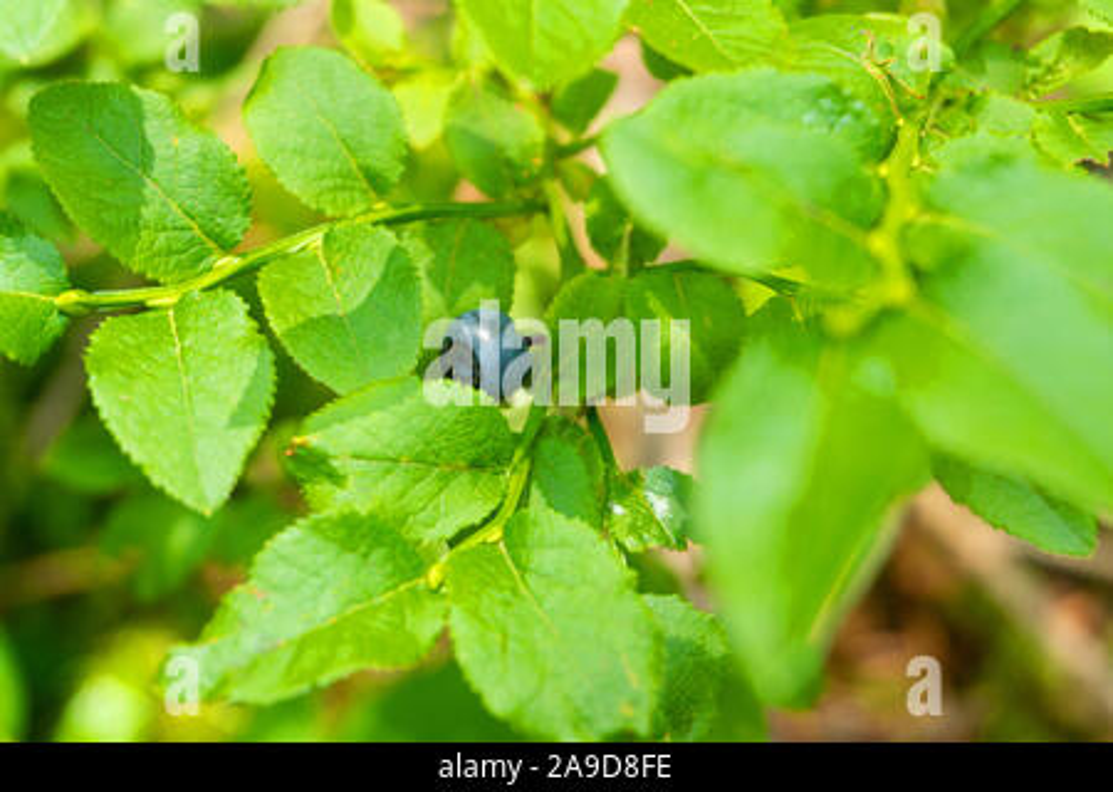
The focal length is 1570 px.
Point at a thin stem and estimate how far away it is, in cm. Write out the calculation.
Pixel: (273, 251)
Endpoints: (65, 310), (540, 206)
Size in pixels = sqrt((540 - 65)^2 + (310 - 206)^2) = 486 px
Physical size ≈ 3.9 cm
Distance from the camera = focal length * physical size / size in pixels = 1570 * 3.9 / 486 = 12.6 cm
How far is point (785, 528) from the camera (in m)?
0.09
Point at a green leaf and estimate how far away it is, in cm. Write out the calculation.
Pixel: (800, 498)
Endpoints: (780, 701), (814, 335)
Size in pixels = sqrt((814 - 780)^2 + (701 - 335)^2) = 368 px
Physical size ≈ 2.1 cm
Distance from the camera = focal length * physical size / size in pixels = 1570 * 2.1 / 368 = 9.0 cm
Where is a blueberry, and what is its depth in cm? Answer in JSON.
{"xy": [486, 352], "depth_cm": 13.4}
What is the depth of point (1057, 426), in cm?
8.9
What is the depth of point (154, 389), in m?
0.12
